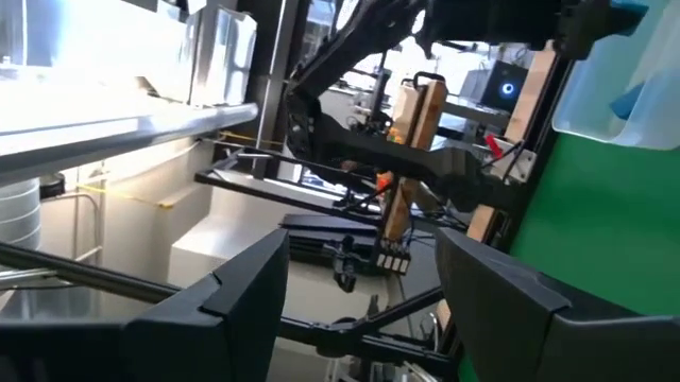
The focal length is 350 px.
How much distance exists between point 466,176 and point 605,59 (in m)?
0.229

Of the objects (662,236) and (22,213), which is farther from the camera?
(22,213)

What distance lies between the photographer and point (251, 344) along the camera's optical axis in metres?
0.069

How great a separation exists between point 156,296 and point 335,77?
0.478 meters

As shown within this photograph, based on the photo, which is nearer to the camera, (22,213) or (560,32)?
(560,32)

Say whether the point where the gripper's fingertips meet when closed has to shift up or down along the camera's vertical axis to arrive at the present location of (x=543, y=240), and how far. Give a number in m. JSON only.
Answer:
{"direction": "down", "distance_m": 0.066}

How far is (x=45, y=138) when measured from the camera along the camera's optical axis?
4.157 feet

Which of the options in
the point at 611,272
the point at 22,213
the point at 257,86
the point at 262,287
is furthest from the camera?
the point at 257,86

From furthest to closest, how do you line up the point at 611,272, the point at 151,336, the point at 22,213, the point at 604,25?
the point at 22,213 → the point at 611,272 → the point at 604,25 → the point at 151,336

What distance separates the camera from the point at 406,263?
1.723 meters

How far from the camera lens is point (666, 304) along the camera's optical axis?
1.063ft

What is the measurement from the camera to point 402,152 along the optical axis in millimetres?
575

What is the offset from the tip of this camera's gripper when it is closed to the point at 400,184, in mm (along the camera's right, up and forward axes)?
(264, 22, 1416)

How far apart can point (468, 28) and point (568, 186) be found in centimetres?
29.0

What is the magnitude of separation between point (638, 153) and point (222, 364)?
0.510m

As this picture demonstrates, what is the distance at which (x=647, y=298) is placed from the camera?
0.344m

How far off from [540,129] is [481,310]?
0.585 m

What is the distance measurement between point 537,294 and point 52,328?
2.90 inches

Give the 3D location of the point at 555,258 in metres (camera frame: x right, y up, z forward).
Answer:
(0.309, -0.105, 0.484)

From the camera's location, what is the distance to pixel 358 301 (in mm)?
2871

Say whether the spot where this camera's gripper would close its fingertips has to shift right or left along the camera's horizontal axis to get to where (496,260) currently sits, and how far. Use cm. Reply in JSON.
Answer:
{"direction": "right", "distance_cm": 2.7}

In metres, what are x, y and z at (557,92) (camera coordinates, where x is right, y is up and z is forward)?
(0.353, 0.148, 0.548)

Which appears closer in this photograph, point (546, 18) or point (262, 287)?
point (262, 287)

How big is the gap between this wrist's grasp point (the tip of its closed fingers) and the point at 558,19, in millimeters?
375

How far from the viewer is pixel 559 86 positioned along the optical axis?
553mm

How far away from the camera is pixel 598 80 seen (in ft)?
1.342

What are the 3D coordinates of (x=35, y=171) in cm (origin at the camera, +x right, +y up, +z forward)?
(-109.2, 4.8, 122.7)
